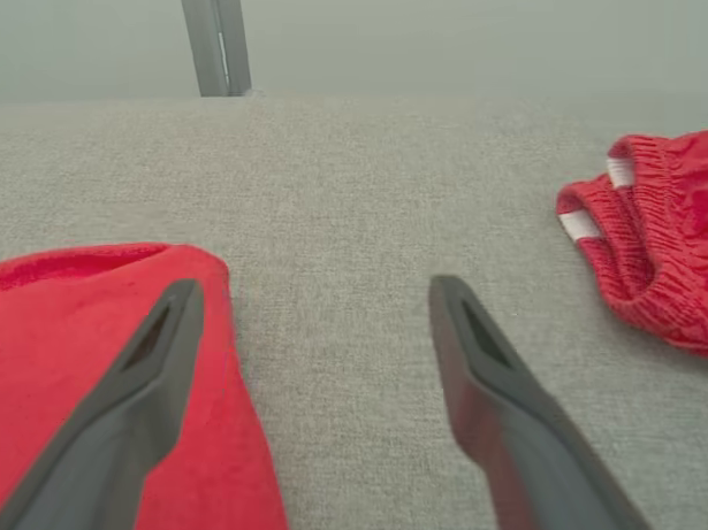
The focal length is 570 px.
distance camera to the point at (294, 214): 29.3 centimeters.
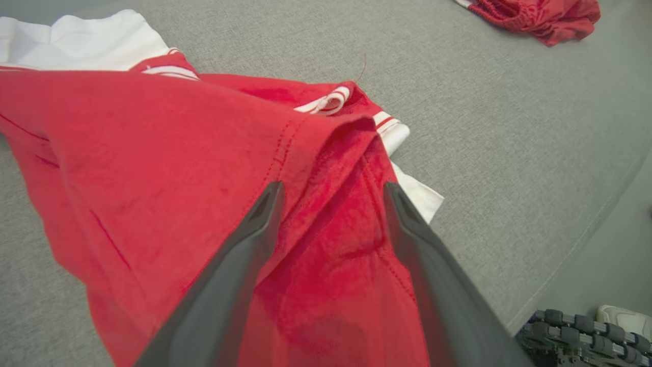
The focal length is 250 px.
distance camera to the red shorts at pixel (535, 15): 25.6 centimeters.
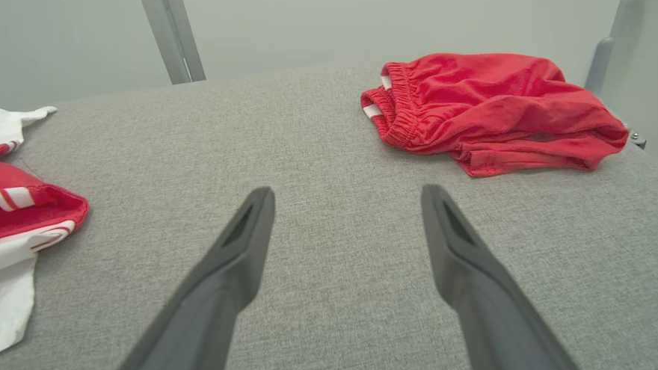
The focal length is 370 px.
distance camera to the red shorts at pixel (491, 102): 26.9 centimeters.
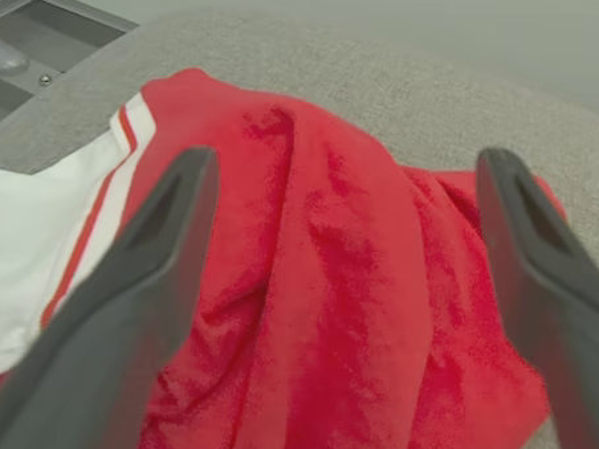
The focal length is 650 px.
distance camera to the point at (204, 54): 35.7 centimeters.
